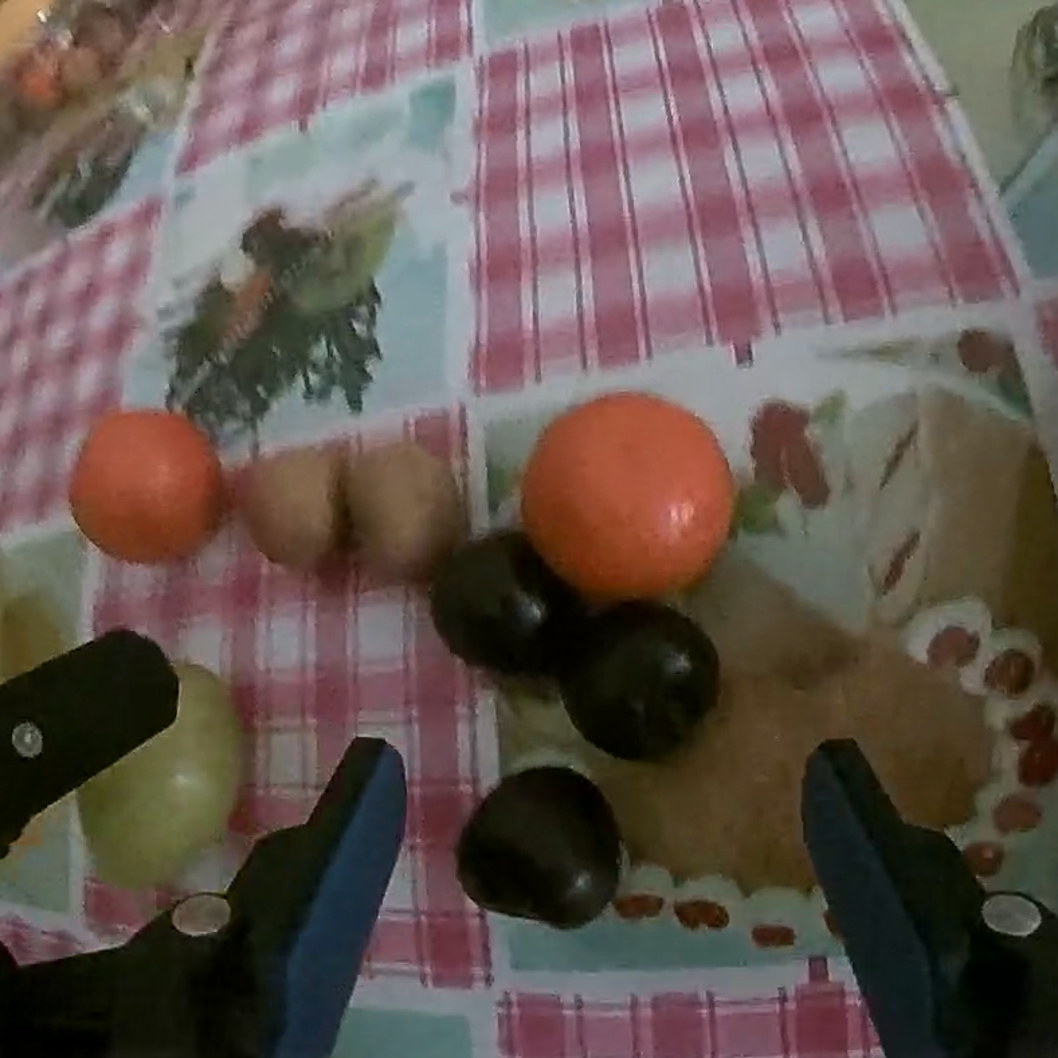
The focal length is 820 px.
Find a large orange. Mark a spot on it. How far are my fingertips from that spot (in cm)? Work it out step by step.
Where the fingertips would meet: at (602, 771), depth ≈ 12.9 cm
Large orange: at (626, 497), depth ≈ 13.0 cm
Ahead = object depth - fingertip depth = 13.0 - 12.9 = 0.1 cm
Right of the fingertips ≈ 0.4 cm
Down from the fingertips ≈ -4.4 cm
Total distance = √(ahead² + right² + down²) = √(0.1² + 0.4² + (-4.4)²) = 4.4 cm
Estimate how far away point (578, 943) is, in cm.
13.9
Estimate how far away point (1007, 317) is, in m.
0.15
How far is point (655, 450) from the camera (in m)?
0.13
